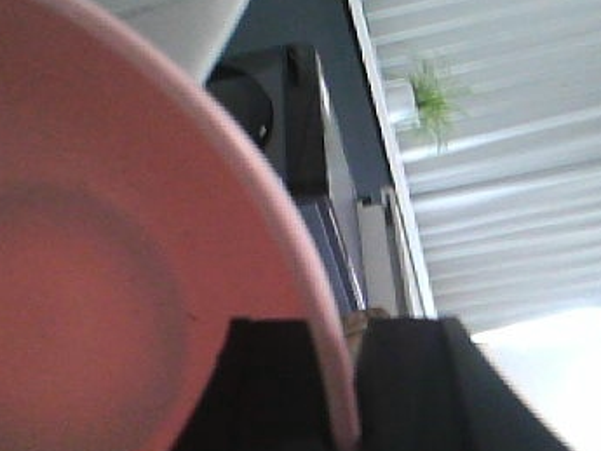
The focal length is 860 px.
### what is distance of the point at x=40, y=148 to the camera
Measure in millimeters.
167 mm or so.

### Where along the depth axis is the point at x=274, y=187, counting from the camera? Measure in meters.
0.116 m or so.

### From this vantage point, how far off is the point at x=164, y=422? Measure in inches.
Looks like 7.0 in.

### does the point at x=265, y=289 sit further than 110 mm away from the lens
yes

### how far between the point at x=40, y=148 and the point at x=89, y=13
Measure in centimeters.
That's roughly 5.6 cm.

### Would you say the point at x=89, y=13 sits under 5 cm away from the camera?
no

